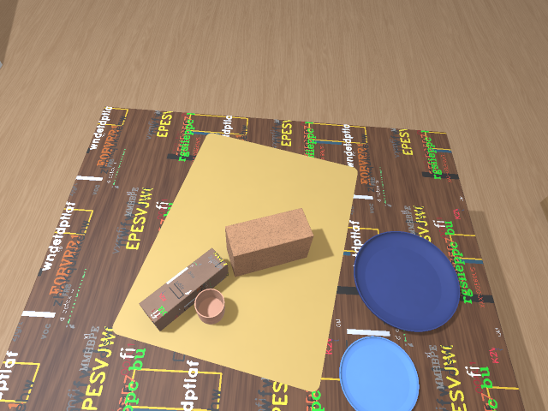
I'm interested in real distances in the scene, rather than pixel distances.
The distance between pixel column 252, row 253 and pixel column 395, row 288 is 12 inches.
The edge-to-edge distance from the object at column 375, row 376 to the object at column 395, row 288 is 1 inch.
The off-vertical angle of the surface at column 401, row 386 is 90°.
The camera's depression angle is 57°.
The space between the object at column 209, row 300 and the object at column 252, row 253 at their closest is 2 inches.
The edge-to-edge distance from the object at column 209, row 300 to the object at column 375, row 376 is 9 inches.
